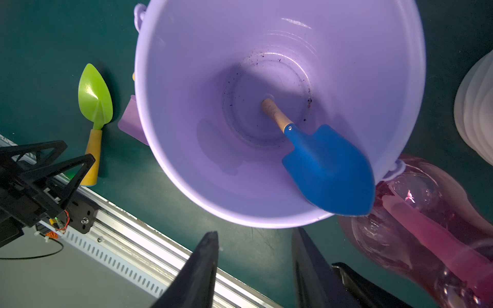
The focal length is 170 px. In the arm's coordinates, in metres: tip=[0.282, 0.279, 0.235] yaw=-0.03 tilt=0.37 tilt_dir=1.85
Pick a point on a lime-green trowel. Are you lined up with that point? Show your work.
Lime-green trowel: pixel (95, 98)
Going straight down, the gripper lands at: (256, 191)
Gap right in the image ≈ -0.310 m
Gap up in the image ≈ 0.101 m
Image right, in the arm's axes = (cos(yaw), sin(yaw)) = (cos(-0.03), sin(-0.03)) = (1.000, -0.030)
Image up, in the arm's axes = (-sin(yaw), cos(yaw)) = (0.030, 1.000)
Move = gap right × image right + gap up × image up = -0.310 × (1.000, -0.030) + 0.101 × (0.030, 1.000) = (-0.307, 0.110) m
New position = tip + move = (0.282, 0.279) + (-0.307, 0.110) = (-0.025, 0.389) m
Length of the move = √((-0.307)² + 0.110²) = 0.326 m
Lined up (within 0.02 m)? 0.326 ≥ 0.02, so no
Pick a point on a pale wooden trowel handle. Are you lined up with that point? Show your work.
Pale wooden trowel handle: pixel (271, 109)
Going straight down, the gripper lands at: (256, 191)
Gap right in the image ≈ 0.014 m
Gap up in the image ≈ 0.080 m
Image right, in the arm's axes = (cos(yaw), sin(yaw)) = (cos(-0.03), sin(-0.03)) = (1.000, -0.030)
Image up, in the arm's axes = (-sin(yaw), cos(yaw)) = (0.030, 1.000)
Move = gap right × image right + gap up × image up = 0.014 × (1.000, -0.030) + 0.080 × (0.030, 1.000) = (0.016, 0.080) m
New position = tip + move = (0.282, 0.279) + (0.016, 0.080) = (0.298, 0.359) m
Length of the move = √(0.016² + 0.080²) = 0.082 m
Lined up (within 0.02 m)? 0.082 ≥ 0.02, so no
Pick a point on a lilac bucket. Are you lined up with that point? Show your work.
Lilac bucket: pixel (334, 57)
Going straight down, the gripper lands at: (256, 191)
Gap right in the image ≈ 0.084 m
Gap up in the image ≈ 0.133 m
Image right, in the arm's axes = (cos(yaw), sin(yaw)) = (cos(-0.03), sin(-0.03)) = (1.000, -0.030)
Image up, in the arm's axes = (-sin(yaw), cos(yaw)) = (0.030, 1.000)
Move = gap right × image right + gap up × image up = 0.084 × (1.000, -0.030) + 0.133 × (0.030, 1.000) = (0.088, 0.130) m
New position = tip + move = (0.282, 0.279) + (0.088, 0.130) = (0.370, 0.409) m
Length of the move = √(0.088² + 0.130²) = 0.157 m
Lined up (within 0.02 m)? 0.157 ≥ 0.02, so no
